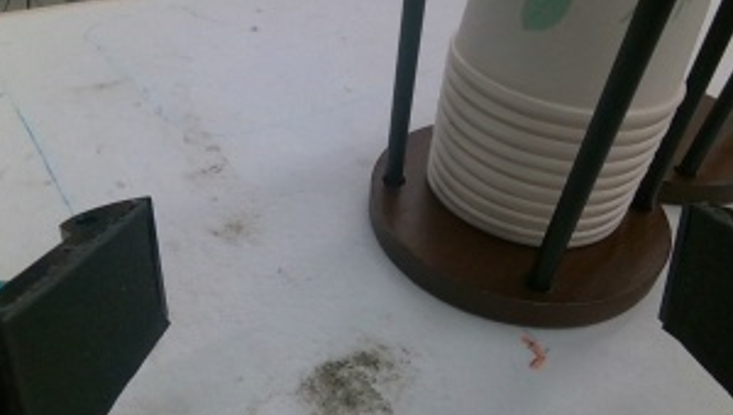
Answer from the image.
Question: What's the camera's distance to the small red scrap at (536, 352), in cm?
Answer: 15.5 cm

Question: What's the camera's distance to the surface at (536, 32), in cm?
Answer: 13.9 cm

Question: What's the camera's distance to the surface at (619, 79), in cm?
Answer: 11.7 cm

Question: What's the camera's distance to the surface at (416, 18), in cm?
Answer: 16.0 cm

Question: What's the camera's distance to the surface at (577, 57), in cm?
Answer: 13.8 cm

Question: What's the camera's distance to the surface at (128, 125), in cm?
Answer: 23.9 cm

